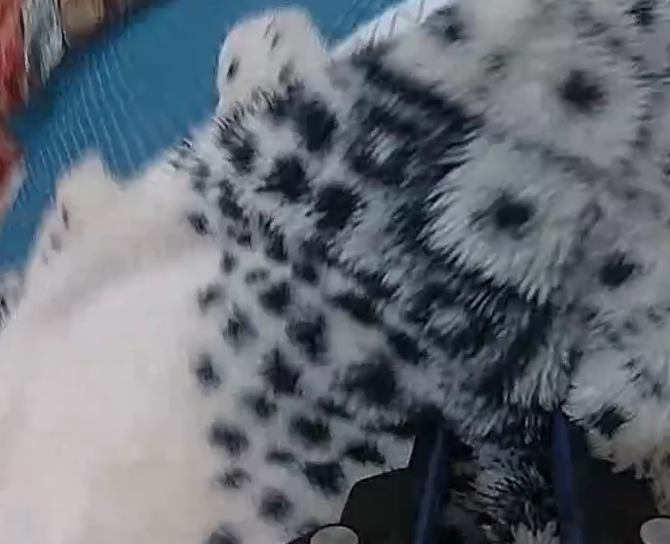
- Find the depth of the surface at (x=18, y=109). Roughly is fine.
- The camera is 69 cm from the surface at (x=18, y=109).
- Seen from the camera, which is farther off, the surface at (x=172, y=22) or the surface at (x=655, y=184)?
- The surface at (x=172, y=22), it's more distant.
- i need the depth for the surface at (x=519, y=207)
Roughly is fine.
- That's 10 cm.
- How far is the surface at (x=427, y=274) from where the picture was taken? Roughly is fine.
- It's 10 cm away.
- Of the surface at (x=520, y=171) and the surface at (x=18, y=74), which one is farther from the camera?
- The surface at (x=18, y=74), I'd say.
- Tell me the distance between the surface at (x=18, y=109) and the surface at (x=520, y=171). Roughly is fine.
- I'd say 78 cm.
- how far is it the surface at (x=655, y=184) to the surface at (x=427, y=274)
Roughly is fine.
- It comes to 5 cm.
